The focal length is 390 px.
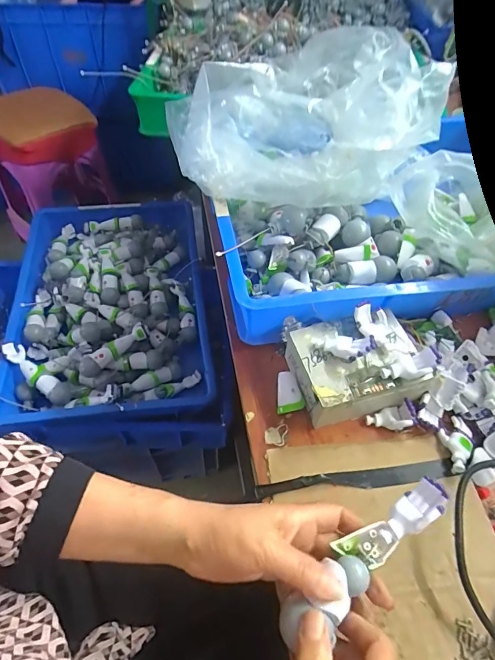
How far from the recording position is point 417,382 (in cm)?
39.2

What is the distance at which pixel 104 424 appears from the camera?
71.2cm

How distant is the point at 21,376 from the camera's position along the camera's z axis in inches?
27.26

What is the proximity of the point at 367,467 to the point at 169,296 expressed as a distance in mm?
585

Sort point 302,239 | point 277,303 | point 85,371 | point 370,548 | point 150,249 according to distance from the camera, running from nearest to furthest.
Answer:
1. point 370,548
2. point 277,303
3. point 302,239
4. point 85,371
5. point 150,249

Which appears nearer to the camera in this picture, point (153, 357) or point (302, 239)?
point (302, 239)

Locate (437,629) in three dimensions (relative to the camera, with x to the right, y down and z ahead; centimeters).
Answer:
(14.9, 23.5, 30.9)

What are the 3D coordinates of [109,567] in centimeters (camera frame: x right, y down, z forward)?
(-15.0, 25.8, 42.9)

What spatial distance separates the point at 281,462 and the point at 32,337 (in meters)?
0.585

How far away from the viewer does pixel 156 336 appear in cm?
80.1

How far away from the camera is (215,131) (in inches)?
19.95

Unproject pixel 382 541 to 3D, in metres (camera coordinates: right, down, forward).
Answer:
(0.100, 0.156, 0.290)

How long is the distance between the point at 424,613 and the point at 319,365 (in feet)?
0.718

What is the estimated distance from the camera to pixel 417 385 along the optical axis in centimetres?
39.7

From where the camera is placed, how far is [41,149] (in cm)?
122.6

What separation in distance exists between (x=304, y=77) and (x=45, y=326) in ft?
2.135

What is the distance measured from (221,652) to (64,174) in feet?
5.644

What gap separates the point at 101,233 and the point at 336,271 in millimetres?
665

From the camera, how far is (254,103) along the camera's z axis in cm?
56.2

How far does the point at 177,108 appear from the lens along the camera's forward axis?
0.491 meters

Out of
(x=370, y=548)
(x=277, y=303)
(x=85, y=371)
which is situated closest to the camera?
(x=370, y=548)

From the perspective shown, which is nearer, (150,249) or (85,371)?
(85,371)

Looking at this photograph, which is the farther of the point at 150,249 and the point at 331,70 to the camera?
the point at 150,249
